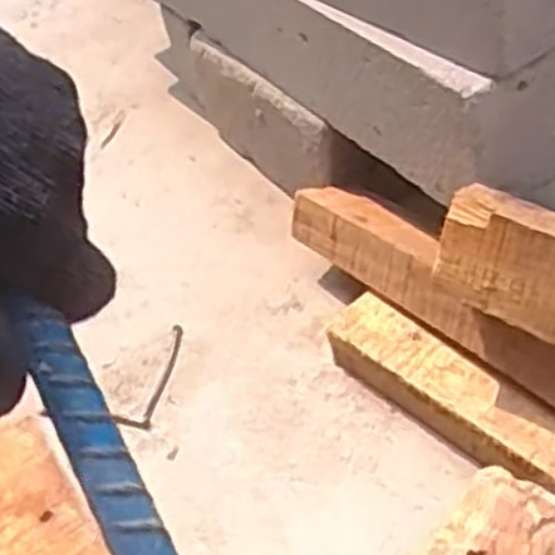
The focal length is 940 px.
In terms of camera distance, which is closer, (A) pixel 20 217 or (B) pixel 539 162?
(A) pixel 20 217

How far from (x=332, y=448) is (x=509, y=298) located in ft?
0.517

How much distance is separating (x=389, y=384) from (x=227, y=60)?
12.61 inches

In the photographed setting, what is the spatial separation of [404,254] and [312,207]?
0.307 ft

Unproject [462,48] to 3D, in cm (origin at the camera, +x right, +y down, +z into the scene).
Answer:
(10.3, -12.7, 50.5)

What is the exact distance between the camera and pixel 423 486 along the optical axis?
56.2 cm

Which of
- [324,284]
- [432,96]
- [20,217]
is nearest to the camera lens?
[20,217]

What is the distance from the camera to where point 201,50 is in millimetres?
799

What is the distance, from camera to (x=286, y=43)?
66.3 cm

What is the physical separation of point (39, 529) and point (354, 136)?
0.315 m

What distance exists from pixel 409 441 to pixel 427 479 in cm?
3.1

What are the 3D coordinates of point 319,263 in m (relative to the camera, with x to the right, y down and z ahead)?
(0.032, -0.012, 0.710)

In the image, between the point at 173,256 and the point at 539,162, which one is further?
the point at 173,256

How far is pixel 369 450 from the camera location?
0.590 metres

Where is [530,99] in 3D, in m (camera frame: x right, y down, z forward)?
(0.143, -0.100, 0.516)

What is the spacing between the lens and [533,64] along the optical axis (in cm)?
50.5

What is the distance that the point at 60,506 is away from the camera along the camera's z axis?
50.3cm

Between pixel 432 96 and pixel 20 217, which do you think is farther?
pixel 432 96

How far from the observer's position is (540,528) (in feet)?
1.395

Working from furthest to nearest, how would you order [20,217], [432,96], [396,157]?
[396,157] → [432,96] → [20,217]

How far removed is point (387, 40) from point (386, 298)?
0.171 meters

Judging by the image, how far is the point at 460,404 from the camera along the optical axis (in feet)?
1.826

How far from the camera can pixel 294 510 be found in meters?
0.571
